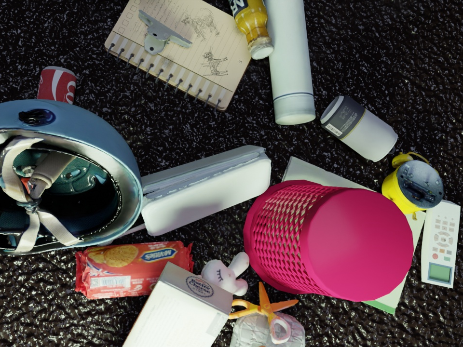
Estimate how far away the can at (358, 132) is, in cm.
73.1
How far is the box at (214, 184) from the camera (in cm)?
67.9
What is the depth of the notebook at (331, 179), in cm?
73.3
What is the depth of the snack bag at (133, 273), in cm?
65.6
